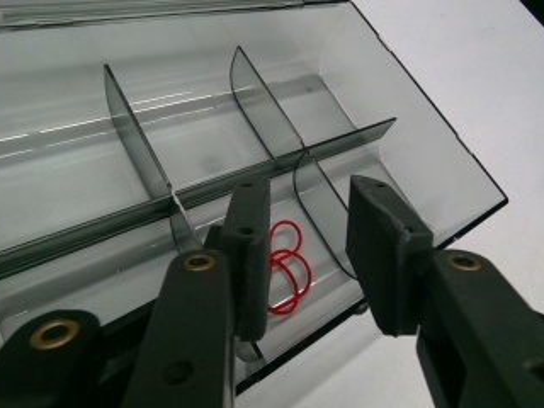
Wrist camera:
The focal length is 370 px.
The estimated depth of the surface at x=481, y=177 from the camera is 151 millimeters.
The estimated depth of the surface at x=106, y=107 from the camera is 158 millimeters.
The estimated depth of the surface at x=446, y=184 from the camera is 167 millimeters.
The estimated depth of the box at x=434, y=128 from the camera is 163 millimeters.
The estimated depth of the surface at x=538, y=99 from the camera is 295 millimeters.
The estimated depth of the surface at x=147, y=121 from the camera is 162 millimeters.
